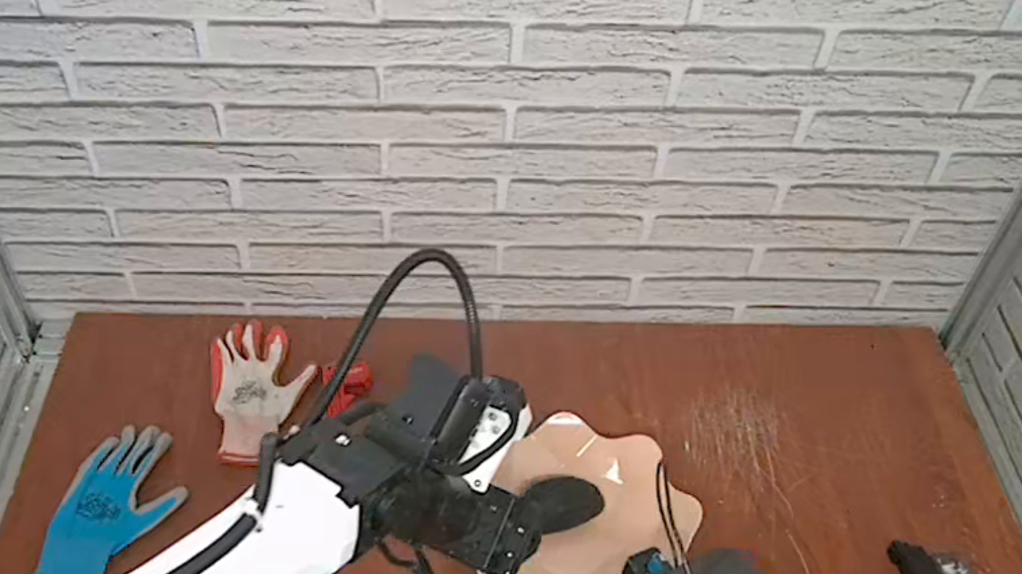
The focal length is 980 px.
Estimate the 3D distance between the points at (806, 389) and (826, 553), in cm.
24.2
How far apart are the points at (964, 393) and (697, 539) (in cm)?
53.6
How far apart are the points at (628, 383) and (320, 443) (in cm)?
65.7
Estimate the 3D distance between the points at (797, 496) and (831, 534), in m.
0.06
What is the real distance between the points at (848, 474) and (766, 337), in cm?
23.1
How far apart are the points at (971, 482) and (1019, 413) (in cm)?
13.3
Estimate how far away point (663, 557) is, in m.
0.78
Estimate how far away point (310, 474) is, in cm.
59.6
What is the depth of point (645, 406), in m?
1.18
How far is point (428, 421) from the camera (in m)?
0.67
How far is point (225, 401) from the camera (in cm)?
114.8
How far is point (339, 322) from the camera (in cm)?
127.3
